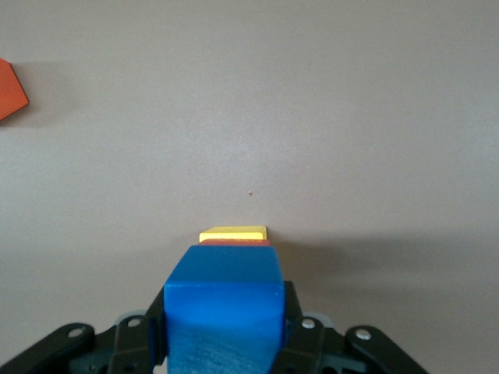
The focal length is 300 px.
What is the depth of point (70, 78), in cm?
30.1
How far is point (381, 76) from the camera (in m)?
0.27
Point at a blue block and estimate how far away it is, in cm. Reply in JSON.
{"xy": [224, 290], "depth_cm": 11.8}
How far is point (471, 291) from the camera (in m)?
0.26
